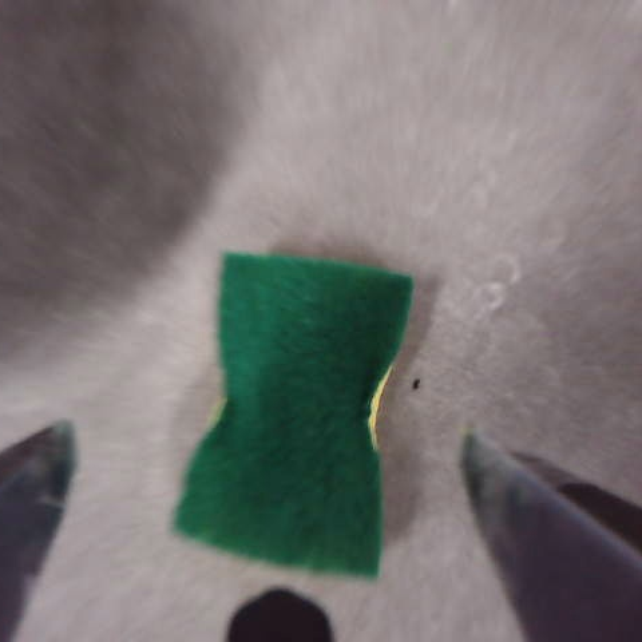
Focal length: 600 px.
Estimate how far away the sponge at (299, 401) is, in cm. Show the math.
Actual span ≈ 10.1 cm
Edge pixels: (273, 562), (323, 260)
Span in pixels = √((323 − 273)² + (562 − 260)²) = 306 px
Depth = focal length × actual span / span in pixels = 600 × 10.1 / 306 = 19.8 cm
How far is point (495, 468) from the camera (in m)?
0.12
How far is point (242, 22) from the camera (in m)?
0.27
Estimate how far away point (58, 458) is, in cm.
11.9
